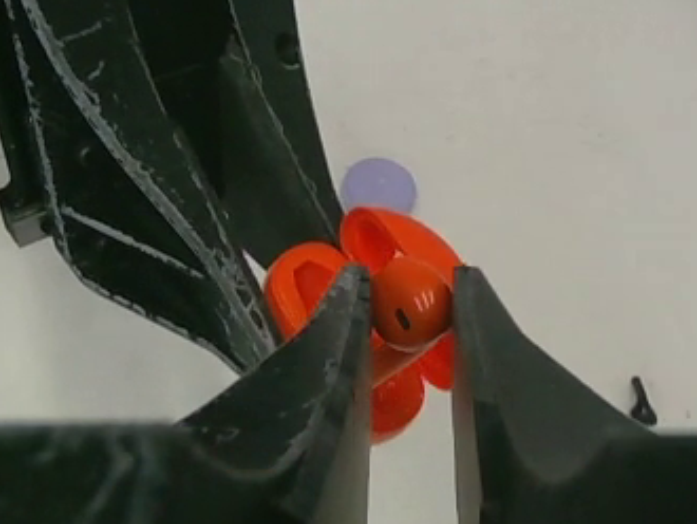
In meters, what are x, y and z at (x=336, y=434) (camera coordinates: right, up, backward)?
(-0.001, -0.016, -0.080)

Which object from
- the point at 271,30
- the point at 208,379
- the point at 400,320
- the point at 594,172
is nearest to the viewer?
the point at 400,320

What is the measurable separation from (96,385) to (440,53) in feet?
1.201

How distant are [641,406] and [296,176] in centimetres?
35.1

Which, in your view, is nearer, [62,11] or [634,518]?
[634,518]

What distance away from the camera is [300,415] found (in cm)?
8.4

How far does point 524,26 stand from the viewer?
68.6 centimetres

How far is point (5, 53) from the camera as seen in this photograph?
20.6 cm

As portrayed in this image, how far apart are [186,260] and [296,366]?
0.377 feet

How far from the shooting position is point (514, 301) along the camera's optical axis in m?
0.523

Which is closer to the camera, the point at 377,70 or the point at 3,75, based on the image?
the point at 3,75

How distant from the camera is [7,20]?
0.201 metres

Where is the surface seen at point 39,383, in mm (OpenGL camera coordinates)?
(-159, -62, -446)

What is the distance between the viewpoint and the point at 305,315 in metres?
0.192

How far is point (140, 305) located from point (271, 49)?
7.6cm

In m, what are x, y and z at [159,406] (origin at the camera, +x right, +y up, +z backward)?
(-0.098, -0.075, -0.449)

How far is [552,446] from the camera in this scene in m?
0.073

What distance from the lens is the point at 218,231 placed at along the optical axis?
0.196 metres

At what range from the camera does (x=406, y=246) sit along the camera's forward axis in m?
0.186

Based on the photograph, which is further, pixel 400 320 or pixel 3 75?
pixel 3 75

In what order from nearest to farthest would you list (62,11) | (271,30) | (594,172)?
(62,11), (271,30), (594,172)

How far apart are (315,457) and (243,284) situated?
0.129 m

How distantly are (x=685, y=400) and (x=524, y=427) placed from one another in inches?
18.49
